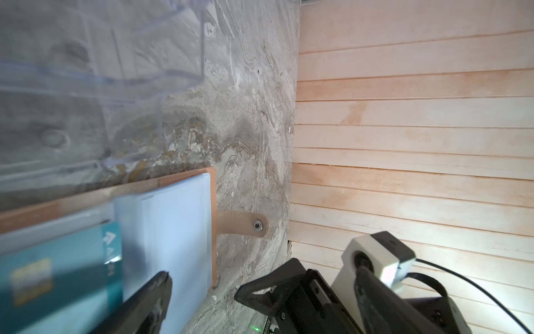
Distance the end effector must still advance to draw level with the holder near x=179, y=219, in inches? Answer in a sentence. The fingertips would draw level with the holder near x=179, y=219 after a forward move of 1.3 in.
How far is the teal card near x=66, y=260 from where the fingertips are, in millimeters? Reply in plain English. Straight-line range from the fingertips to the teal card near x=66, y=260: 79 mm.
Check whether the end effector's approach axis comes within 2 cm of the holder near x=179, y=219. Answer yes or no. No
